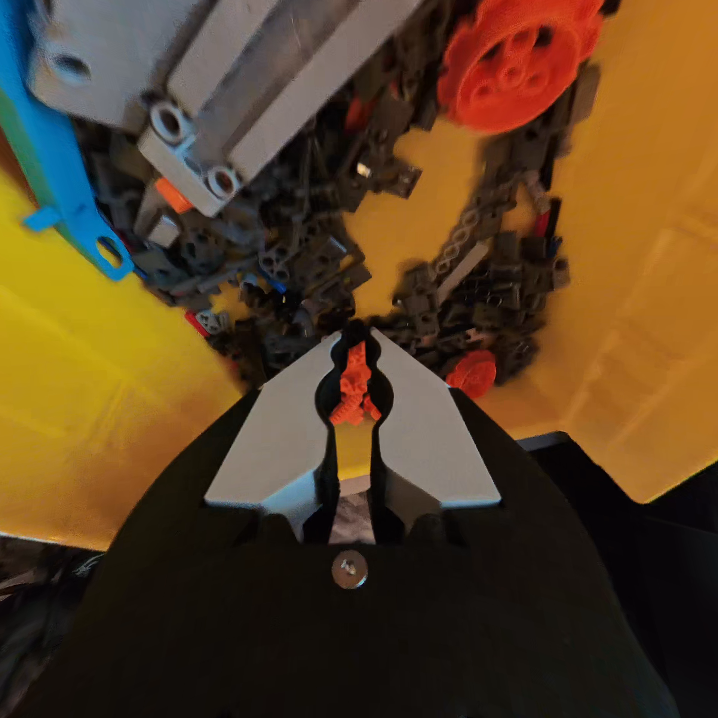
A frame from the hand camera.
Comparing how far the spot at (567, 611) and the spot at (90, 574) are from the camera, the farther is the spot at (90, 574).
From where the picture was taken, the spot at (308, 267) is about 136 mm away.
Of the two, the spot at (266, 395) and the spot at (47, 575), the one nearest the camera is the spot at (266, 395).
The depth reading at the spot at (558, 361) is 177 mm.
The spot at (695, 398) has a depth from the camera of 106 mm.
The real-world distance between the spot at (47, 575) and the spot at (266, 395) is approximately 3472 mm.
